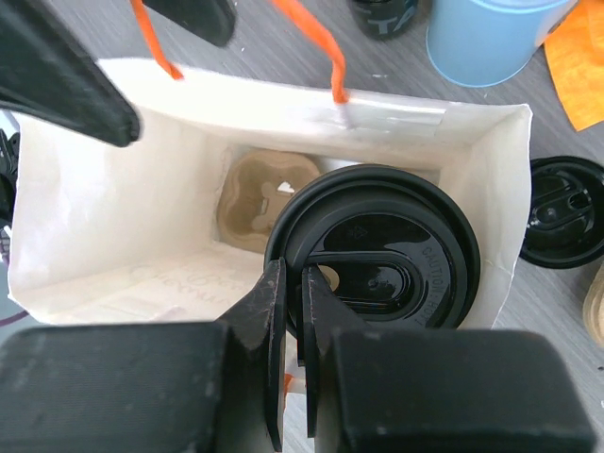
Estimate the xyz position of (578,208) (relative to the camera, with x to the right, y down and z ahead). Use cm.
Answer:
(22.4, -1.5, 29.7)

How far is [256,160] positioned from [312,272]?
0.898 ft

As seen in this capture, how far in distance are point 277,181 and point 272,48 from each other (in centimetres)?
15.9

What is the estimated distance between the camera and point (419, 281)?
14.3 centimetres

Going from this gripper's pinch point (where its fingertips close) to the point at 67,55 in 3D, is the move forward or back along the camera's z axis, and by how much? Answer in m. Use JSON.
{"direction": "back", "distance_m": 0.060}

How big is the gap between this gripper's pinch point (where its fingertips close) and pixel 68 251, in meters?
0.145

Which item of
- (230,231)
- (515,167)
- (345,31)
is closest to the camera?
(515,167)

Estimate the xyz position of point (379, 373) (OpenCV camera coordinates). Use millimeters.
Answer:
(7, 13, 33)

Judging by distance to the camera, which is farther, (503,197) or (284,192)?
(284,192)

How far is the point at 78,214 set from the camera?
213mm

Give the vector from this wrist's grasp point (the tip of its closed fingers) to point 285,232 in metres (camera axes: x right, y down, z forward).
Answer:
(-0.004, -0.015, 0.001)

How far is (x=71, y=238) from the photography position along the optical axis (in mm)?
210

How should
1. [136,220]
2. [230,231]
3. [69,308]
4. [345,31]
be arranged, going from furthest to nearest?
[345,31], [230,231], [136,220], [69,308]

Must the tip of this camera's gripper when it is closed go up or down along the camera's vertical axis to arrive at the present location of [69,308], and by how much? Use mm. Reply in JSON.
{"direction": "down", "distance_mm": 26}

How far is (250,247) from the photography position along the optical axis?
0.375 m

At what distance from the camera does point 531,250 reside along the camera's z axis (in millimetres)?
300

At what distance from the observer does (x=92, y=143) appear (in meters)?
0.214

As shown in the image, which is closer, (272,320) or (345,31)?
(272,320)

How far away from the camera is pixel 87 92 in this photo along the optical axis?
0.312 feet

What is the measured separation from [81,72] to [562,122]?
1.342 feet

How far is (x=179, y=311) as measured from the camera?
216 mm

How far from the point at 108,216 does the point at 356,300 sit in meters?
0.173

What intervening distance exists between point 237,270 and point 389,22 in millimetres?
271

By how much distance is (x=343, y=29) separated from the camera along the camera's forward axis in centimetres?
40.4

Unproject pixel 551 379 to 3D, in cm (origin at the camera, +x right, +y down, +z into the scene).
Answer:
(2.1, 1.3, 3.1)

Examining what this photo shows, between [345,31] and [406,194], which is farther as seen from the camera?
[345,31]

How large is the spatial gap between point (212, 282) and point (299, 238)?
5.98 inches
